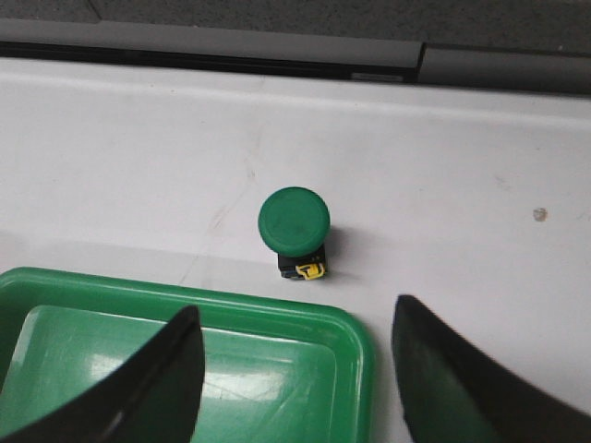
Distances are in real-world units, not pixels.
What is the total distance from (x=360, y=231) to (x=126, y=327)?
16.8 centimetres

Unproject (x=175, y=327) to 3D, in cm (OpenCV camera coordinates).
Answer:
(-2.5, 2.5, 9.8)

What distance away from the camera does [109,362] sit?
0.295 m

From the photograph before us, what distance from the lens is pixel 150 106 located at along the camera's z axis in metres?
0.362

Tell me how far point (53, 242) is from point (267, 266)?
156mm

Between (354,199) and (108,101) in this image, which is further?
(108,101)

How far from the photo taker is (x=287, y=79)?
0.359 metres

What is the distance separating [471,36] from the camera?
0.279 m

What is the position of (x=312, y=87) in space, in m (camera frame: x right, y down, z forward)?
(0.016, -0.096, 0.355)

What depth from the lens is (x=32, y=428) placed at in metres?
0.065

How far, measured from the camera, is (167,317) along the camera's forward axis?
0.294 meters

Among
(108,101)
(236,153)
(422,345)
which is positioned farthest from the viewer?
(108,101)

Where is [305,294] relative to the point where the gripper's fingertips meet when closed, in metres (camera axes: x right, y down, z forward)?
(0.005, 0.023, 0.181)

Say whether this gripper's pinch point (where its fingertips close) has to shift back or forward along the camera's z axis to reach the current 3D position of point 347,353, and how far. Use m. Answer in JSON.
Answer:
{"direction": "forward", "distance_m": 0.152}

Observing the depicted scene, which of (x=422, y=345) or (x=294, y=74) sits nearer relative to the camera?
(x=422, y=345)

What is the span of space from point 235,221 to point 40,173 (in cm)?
16.0

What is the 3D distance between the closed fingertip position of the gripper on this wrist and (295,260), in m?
0.149

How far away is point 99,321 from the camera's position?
303mm

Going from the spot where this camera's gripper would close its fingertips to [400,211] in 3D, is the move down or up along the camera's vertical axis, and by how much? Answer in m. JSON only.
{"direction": "up", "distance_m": 0.031}

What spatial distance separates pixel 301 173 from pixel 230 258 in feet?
0.261

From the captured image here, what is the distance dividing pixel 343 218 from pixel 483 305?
104 mm

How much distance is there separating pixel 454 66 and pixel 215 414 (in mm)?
288

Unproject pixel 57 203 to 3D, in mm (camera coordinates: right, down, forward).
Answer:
(-173, -5, 339)

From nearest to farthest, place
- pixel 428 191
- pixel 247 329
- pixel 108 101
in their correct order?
1. pixel 247 329
2. pixel 428 191
3. pixel 108 101

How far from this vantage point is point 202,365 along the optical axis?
0.109 meters

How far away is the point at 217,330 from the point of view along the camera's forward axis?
0.965 feet
